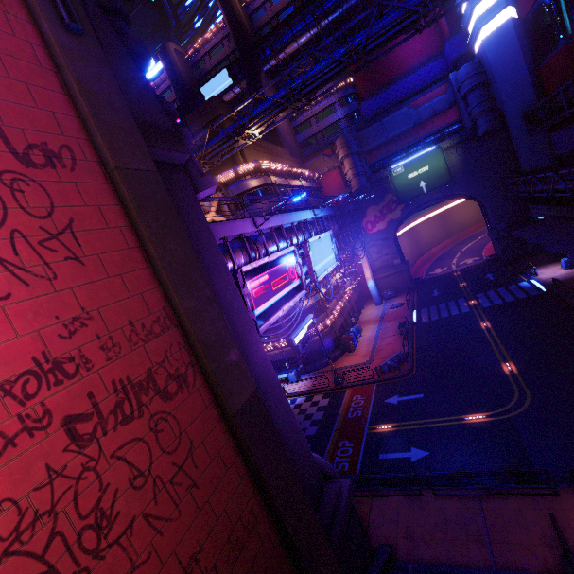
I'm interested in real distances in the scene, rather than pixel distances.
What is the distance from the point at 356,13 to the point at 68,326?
200 ft

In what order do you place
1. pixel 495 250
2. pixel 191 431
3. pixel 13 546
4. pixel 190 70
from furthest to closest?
pixel 190 70, pixel 495 250, pixel 191 431, pixel 13 546

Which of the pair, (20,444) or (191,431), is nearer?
(20,444)

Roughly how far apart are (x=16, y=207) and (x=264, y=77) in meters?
56.3

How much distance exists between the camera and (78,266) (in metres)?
5.59

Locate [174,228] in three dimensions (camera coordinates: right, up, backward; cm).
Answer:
(-280, 147, -756)

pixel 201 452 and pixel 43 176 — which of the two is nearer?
pixel 43 176

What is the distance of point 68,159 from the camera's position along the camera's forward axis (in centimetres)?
608

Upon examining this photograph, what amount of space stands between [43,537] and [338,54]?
26.7 m

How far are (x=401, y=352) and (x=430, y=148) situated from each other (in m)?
29.0

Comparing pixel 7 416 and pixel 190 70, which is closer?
pixel 7 416

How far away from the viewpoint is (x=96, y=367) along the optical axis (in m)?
5.34

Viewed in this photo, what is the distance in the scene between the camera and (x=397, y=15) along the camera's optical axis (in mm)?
19060

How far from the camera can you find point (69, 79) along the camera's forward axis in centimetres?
643

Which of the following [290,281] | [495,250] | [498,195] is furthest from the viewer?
[495,250]

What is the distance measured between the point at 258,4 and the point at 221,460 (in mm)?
72144

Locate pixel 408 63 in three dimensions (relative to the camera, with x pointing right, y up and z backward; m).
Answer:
(19.81, 36.49, -48.78)

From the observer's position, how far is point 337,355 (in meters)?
34.0

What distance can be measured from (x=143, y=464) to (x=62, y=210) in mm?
4888

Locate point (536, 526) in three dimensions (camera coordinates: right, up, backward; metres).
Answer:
(9.63, -9.21, -11.65)

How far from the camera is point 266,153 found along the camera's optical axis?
127 feet

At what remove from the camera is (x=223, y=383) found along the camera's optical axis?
7.35m

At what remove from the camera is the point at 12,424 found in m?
4.20
